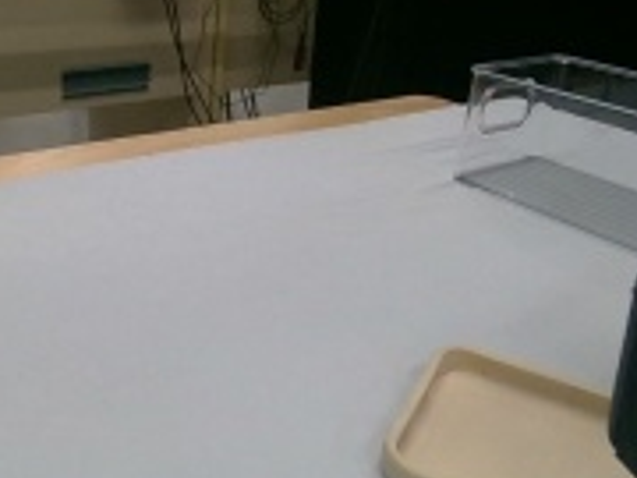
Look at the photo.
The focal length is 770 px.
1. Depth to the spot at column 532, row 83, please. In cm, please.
49.6 centimeters
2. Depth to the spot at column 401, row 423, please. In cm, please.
26.9 centimeters
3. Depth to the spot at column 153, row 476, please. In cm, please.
23.6 centimeters
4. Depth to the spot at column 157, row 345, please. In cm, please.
30.4 centimeters
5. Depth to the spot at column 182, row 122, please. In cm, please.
179.4 centimeters
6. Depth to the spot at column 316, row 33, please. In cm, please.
166.7 centimeters
